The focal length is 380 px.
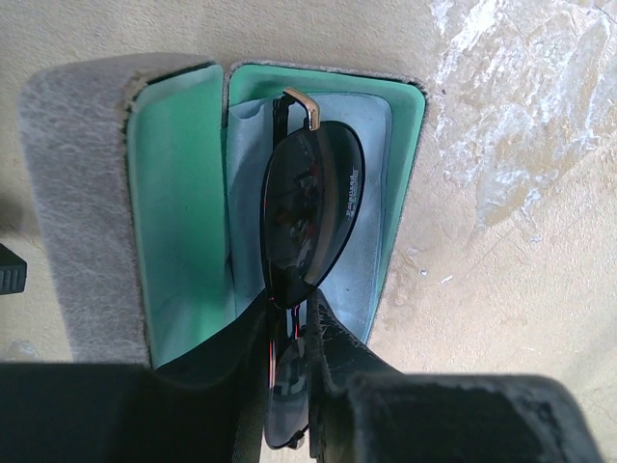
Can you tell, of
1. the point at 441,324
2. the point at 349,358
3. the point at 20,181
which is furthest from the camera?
the point at 441,324

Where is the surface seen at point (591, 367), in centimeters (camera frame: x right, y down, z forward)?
(16.8, 8.0, 22.3)

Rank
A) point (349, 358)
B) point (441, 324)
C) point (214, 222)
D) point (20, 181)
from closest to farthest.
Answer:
point (349, 358) → point (214, 222) → point (20, 181) → point (441, 324)

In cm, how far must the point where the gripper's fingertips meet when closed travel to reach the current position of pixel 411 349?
8.7

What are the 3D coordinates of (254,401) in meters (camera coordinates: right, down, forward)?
(-0.013, 0.037, 0.083)

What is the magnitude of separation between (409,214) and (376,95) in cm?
5.4

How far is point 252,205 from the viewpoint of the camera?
0.410 ft

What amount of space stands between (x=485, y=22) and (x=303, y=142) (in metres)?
0.078

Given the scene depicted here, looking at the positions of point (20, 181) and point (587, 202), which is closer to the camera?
point (20, 181)

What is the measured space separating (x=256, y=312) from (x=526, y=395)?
0.089m

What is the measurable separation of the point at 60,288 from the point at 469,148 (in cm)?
14.2

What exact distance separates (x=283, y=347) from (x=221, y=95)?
3.48 inches

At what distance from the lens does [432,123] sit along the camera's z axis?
0.467 ft

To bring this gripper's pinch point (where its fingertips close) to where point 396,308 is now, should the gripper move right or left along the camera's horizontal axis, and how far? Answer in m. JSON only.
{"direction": "right", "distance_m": 0.049}

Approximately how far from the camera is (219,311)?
12.7cm

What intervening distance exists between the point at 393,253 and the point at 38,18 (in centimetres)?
15.2

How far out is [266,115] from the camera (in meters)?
0.118

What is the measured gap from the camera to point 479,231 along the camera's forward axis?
16.8 cm

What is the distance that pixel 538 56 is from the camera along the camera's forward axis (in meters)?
0.134

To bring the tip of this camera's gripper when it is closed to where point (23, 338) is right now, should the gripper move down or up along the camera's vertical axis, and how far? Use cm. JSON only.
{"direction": "down", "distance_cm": 2.3}

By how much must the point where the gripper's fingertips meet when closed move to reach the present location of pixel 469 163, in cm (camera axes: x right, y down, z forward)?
(7.1, -5.4, 0.3)

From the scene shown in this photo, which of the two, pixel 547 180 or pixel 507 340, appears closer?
pixel 547 180

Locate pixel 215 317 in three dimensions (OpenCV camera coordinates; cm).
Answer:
(-3.3, 2.8, 12.5)

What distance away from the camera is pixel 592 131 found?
0.493 feet

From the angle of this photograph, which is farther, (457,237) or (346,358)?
(457,237)

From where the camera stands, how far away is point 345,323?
0.167 m

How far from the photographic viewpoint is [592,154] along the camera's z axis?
155mm
